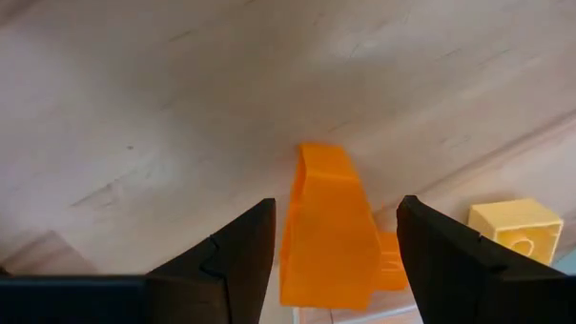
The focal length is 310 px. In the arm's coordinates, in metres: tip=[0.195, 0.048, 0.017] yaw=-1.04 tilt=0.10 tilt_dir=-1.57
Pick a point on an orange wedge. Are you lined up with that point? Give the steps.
Orange wedge: at (328, 223)
Where the gripper would land: (336, 209)
Offset right in the picture ≈ -0.003 m
Offset up in the picture ≈ -0.002 m
Picture right, in the arm's axes = (cos(yaw), sin(yaw)) = (cos(-1.04), sin(-1.04)) = (0.506, -0.862)
Picture up, in the arm's axes = (-sin(yaw), cos(yaw)) = (0.862, 0.506)
Move = offset right × picture right + offset up × picture up = -0.003 × (0.506, -0.862) + (-0.002) × (0.862, 0.506) = (-0.003, 0.002) m
New position = tip + move = (0.195, 0.048) + (-0.003, 0.002) = (0.192, 0.050) m
Distance to move = √((-0.003)² + 0.002²) = 0.004 m
Lined up (within 0.02 m)? 0.004 < 0.02, so yes
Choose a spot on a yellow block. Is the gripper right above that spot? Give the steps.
Yellow block: at (516, 226)
Where the gripper would land: (336, 209)
Offset right in the picture ≈ 0.083 m
Offset up in the picture ≈ -0.021 m
Picture right, in the arm's axes = (cos(yaw), sin(yaw)) = (cos(-1.04), sin(-1.04)) = (0.506, -0.862)
Picture up, in the arm's axes = (-sin(yaw), cos(yaw)) = (0.862, 0.506)
Move = offset right × picture right + offset up × picture up = 0.083 × (0.506, -0.862) + (-0.021) × (0.862, 0.506) = (0.024, -0.082) m
New position = tip + move = (0.195, 0.048) + (0.024, -0.082) = (0.219, -0.034) m
Distance to move = √(0.024² + (-0.082)²) = 0.085 m
Lined up (within 0.02 m)? 0.085 ≥ 0.02, so no
